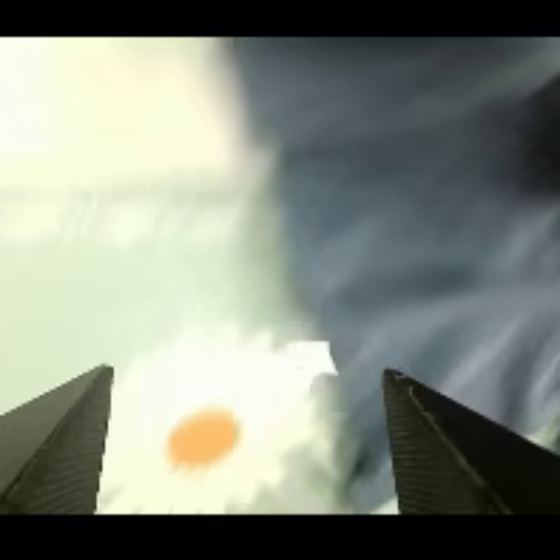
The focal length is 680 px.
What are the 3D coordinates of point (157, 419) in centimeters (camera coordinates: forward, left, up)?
(29.1, 5.2, -6.0)

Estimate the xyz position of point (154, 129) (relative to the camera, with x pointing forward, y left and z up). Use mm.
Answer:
(238, 44, 53)

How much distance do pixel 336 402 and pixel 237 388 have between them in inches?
2.49

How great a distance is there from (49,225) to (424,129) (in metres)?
0.163

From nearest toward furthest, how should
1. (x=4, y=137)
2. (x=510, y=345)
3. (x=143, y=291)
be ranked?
(x=4, y=137)
(x=143, y=291)
(x=510, y=345)

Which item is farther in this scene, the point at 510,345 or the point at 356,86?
the point at 510,345

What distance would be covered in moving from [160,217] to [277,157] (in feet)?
0.170

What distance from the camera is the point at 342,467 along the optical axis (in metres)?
0.373

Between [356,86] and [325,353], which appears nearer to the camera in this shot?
[356,86]

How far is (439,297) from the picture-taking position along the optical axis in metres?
0.351

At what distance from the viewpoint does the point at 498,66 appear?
0.303m

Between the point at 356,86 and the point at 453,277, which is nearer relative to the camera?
the point at 356,86

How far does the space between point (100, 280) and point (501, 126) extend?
0.643 ft

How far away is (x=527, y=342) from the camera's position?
0.409 meters

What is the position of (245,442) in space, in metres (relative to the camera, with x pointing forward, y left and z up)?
(0.325, 0.016, -0.077)

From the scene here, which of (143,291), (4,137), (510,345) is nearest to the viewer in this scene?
(4,137)

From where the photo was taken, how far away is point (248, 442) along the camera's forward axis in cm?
32.6

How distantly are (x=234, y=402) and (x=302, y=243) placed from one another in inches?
3.13

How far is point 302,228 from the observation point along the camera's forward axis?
289 mm

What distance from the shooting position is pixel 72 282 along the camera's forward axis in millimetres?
245

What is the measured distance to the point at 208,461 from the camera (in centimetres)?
31.8

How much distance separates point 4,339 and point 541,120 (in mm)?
260

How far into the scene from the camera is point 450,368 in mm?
382
